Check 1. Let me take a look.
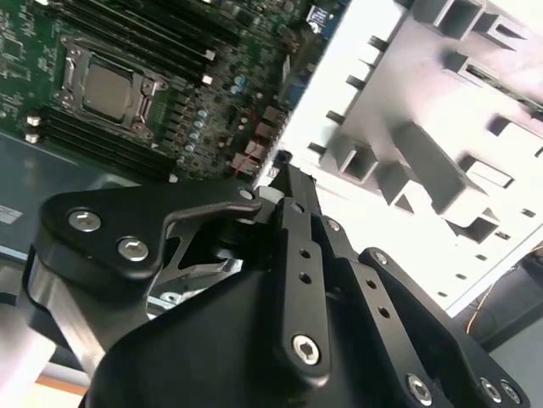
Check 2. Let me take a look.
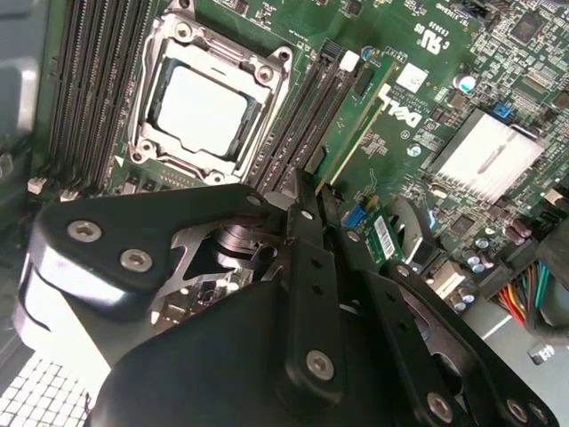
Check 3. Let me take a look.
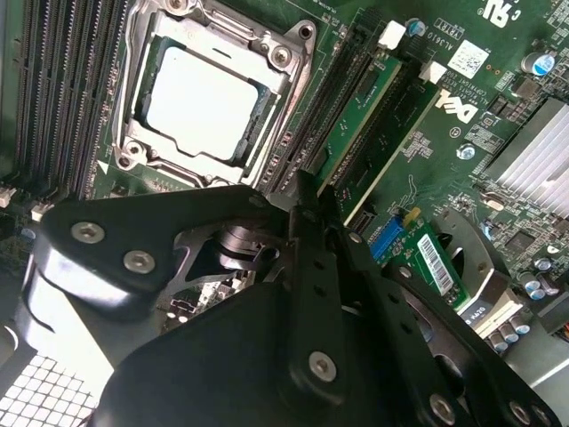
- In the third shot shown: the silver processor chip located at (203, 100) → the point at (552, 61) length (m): 0.145
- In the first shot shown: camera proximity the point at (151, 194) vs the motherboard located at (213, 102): point at (151, 194)
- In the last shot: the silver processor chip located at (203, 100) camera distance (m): 0.156
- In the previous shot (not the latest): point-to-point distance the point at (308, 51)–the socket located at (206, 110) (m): 0.065
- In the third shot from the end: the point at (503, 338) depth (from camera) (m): 1.689
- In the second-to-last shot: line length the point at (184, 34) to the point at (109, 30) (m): 0.041
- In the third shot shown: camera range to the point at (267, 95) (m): 0.156
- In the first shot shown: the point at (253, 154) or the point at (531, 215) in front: point at (253, 154)
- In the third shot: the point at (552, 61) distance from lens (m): 0.140
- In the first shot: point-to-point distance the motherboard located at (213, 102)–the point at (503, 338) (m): 2.003
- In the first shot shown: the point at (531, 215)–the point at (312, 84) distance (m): 0.392
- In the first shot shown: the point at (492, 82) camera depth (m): 0.313
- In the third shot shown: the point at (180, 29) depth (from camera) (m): 0.143
